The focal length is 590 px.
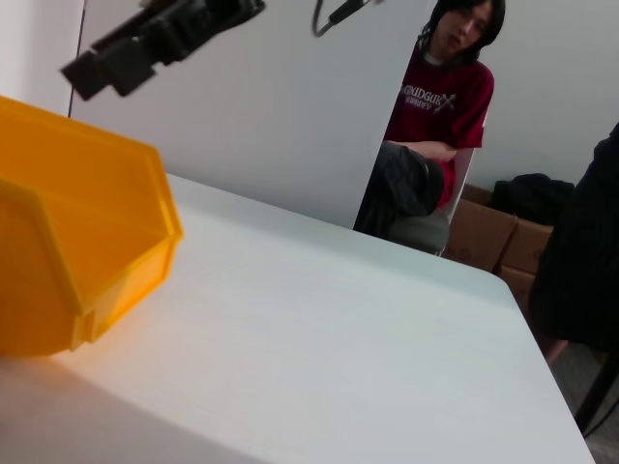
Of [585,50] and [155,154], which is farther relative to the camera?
[585,50]

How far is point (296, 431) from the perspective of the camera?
0.376 meters

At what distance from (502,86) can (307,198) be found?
217.7 cm

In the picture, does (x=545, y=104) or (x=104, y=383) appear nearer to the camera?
(x=104, y=383)

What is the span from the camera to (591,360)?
2439mm

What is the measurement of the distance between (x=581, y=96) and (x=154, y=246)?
8.859ft

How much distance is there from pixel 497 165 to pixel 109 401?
2.711 meters

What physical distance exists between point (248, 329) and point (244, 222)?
0.760 feet

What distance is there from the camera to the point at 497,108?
107.23 inches

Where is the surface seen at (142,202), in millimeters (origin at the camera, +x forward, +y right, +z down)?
(444, -121, -25)

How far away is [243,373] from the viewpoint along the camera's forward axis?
416 mm

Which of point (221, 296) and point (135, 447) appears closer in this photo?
point (135, 447)

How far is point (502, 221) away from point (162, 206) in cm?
231.5

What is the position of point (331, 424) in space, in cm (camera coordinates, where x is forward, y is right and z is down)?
(39.2, 1.9, 12.6)

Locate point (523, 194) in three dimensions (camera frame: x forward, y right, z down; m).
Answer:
(2.625, 0.975, -0.179)

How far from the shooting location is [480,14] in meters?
2.091

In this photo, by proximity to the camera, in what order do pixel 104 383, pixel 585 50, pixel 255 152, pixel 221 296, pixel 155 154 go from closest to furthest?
pixel 104 383 < pixel 155 154 < pixel 221 296 < pixel 255 152 < pixel 585 50

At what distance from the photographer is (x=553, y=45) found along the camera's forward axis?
2622mm

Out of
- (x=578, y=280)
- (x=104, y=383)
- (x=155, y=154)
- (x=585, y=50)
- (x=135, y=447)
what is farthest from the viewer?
(x=585, y=50)

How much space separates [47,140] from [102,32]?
1.208 feet

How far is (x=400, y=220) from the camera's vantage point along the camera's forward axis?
2.103m

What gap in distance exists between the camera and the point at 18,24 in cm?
63.5

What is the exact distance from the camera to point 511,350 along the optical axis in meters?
0.570
